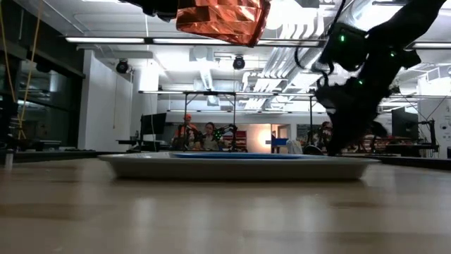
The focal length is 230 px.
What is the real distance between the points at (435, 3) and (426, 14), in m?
0.035
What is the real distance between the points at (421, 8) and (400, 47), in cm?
6.3
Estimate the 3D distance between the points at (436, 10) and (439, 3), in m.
0.016
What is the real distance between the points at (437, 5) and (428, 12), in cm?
3.0
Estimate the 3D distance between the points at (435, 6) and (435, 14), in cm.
2.5
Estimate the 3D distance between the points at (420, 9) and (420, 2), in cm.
1.4
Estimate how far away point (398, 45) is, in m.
0.406
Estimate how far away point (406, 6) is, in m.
0.385
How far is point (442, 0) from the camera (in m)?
0.388
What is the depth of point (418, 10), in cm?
38.1
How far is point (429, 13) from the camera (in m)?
0.378
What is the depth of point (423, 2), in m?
0.387
